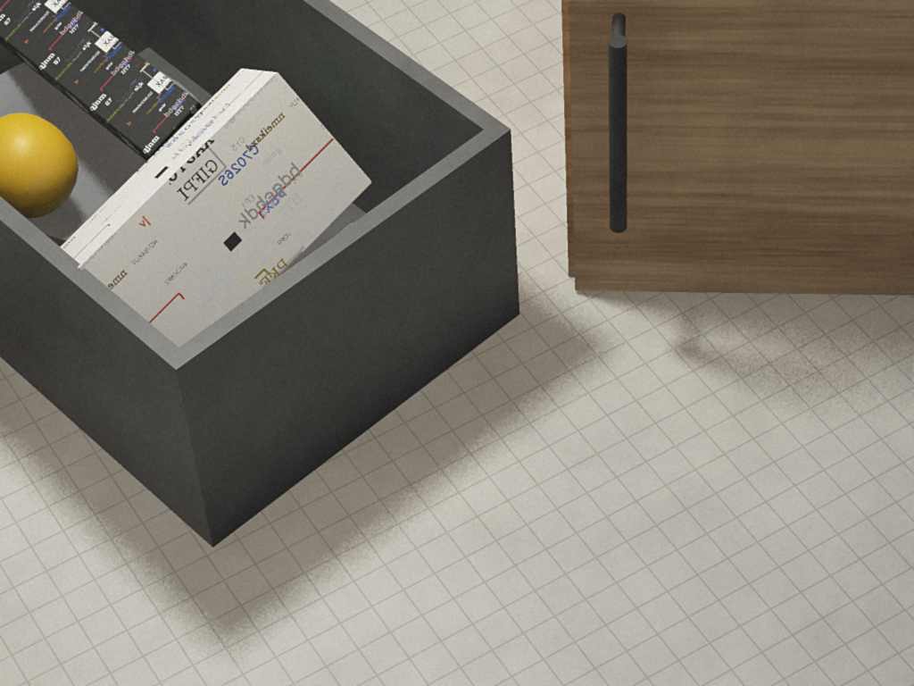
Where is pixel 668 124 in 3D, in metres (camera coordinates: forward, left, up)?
(1.578, -0.128, 0.132)

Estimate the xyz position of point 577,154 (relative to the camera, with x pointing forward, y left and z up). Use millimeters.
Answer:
(1603, -74, 115)

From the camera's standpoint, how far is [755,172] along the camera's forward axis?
160.5 centimetres

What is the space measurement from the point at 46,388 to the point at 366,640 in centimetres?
27.9

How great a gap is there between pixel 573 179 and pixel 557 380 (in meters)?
0.13

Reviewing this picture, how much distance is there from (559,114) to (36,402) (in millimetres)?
417

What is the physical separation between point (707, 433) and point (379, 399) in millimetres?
205

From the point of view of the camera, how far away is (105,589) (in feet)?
5.15

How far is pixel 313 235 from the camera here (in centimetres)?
156.4

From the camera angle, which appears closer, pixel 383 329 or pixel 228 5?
pixel 383 329

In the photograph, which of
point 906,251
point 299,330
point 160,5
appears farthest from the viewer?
point 160,5

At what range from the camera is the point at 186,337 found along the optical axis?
153.9cm

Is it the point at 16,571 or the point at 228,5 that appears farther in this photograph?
the point at 228,5

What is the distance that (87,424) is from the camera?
1633 mm

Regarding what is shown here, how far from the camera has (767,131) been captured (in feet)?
5.17

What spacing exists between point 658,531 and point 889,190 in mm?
255

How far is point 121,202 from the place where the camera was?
60.98 inches

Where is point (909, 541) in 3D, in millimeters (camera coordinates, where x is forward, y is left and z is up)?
(1563, -271, -119)

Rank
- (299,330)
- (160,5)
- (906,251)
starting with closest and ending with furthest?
(299,330)
(906,251)
(160,5)

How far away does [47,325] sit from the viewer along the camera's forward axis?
1.58 m

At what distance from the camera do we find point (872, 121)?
1.56 metres

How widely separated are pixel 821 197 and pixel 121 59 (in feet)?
1.46
